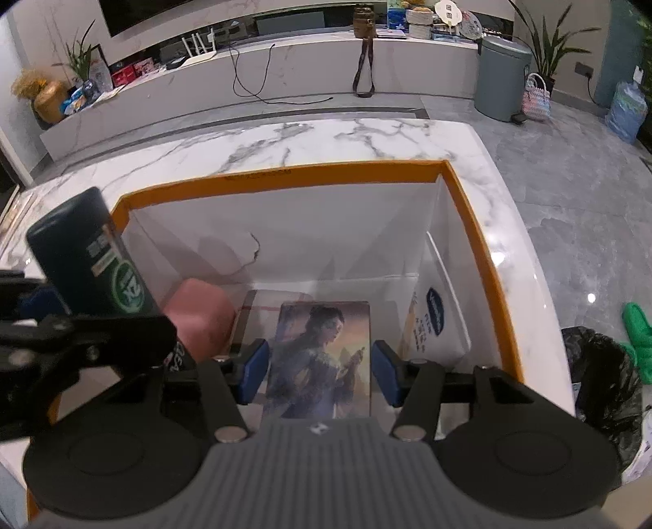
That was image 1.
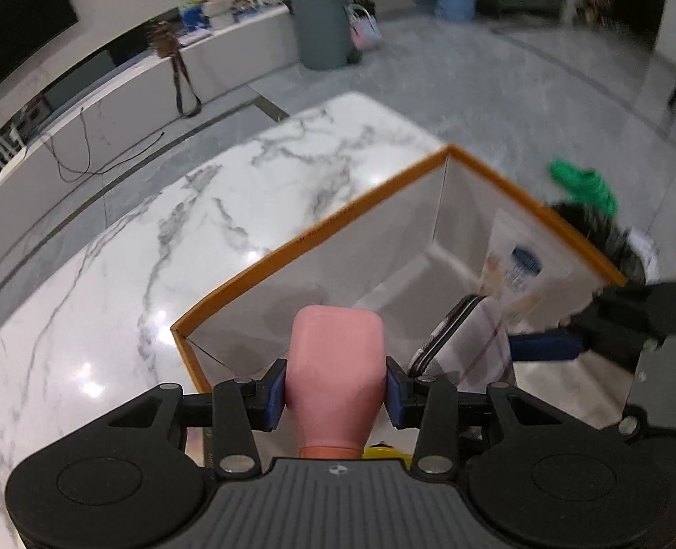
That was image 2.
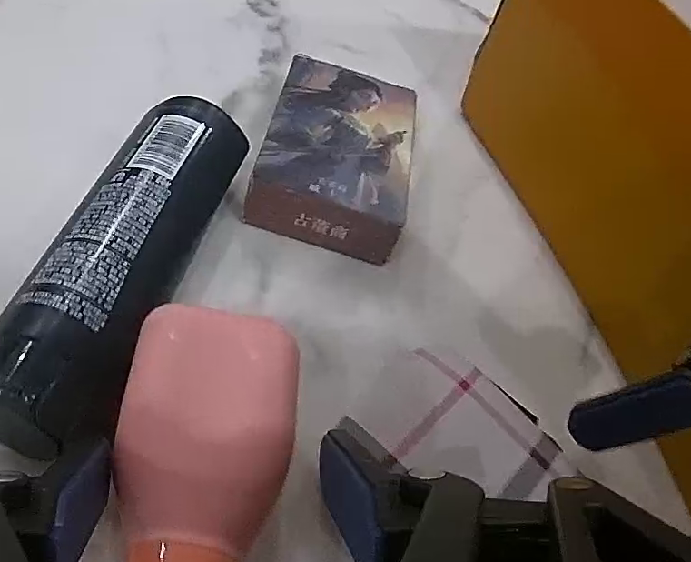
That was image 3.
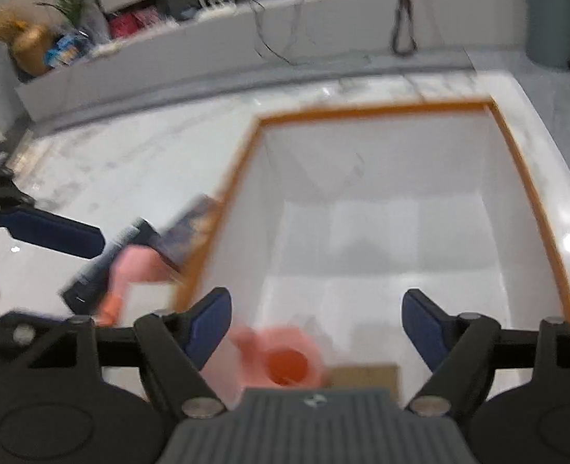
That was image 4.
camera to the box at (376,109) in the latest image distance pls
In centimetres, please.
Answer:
31.3
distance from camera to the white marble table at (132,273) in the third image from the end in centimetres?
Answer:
33.2
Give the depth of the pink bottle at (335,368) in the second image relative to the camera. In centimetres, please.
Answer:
11.9
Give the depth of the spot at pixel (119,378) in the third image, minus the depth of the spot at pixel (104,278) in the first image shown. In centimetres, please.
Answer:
8.0
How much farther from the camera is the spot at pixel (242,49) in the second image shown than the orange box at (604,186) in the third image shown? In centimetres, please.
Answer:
97.7
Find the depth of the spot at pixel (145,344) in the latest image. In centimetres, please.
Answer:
8.3
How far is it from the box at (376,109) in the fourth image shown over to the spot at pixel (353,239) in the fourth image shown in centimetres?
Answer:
12.5
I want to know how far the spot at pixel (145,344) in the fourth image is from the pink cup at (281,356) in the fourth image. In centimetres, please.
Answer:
17.1
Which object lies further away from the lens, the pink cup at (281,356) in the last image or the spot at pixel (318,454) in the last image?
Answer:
pink cup at (281,356) in the last image
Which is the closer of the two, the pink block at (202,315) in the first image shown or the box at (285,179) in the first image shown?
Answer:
box
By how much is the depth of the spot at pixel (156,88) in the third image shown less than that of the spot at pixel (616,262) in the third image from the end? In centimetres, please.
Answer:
18.4
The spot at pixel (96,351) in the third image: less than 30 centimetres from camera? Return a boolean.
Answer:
true
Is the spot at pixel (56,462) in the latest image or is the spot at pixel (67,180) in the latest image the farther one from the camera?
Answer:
spot at pixel (67,180) in the latest image
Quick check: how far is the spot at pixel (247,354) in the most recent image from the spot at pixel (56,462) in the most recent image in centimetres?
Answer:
20.9
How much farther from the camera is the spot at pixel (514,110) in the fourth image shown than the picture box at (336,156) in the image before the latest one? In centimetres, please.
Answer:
20.7
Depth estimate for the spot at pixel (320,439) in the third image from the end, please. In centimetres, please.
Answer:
11.2
